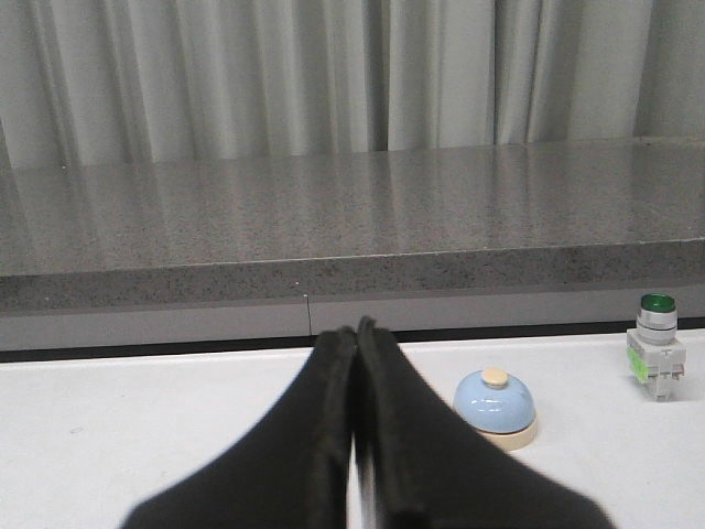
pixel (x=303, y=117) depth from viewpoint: 1.121 m
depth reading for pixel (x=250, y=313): 0.537 m
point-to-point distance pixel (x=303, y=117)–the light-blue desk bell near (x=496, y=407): 0.844 m
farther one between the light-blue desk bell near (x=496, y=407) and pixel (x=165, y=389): pixel (x=165, y=389)
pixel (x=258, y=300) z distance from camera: 0.534 m
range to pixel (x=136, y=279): 0.527 m
